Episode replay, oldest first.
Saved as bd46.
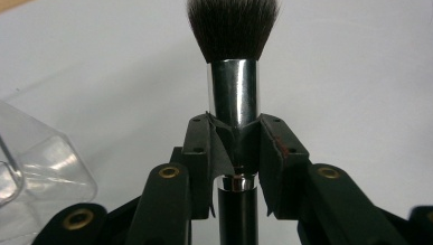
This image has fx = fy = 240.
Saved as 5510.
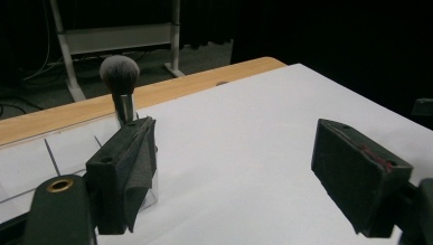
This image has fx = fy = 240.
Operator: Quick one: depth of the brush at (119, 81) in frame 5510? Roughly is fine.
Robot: 9 in.
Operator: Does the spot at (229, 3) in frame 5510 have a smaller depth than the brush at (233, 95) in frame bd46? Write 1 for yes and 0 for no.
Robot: 0
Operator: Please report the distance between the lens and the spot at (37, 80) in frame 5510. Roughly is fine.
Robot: 66 in.
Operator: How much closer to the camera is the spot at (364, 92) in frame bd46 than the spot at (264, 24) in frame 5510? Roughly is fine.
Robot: 45 in.
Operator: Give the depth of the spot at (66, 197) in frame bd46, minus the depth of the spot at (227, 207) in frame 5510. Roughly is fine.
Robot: -5 in.
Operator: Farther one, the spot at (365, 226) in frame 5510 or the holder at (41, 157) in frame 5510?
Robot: The holder at (41, 157) in frame 5510.
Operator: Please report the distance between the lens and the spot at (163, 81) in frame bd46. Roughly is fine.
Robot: 8 in.
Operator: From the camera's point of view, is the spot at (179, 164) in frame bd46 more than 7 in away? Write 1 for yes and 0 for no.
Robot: 0
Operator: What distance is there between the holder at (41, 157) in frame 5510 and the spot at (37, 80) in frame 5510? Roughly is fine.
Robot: 74 in.
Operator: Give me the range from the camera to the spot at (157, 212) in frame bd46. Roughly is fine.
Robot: 2 in.
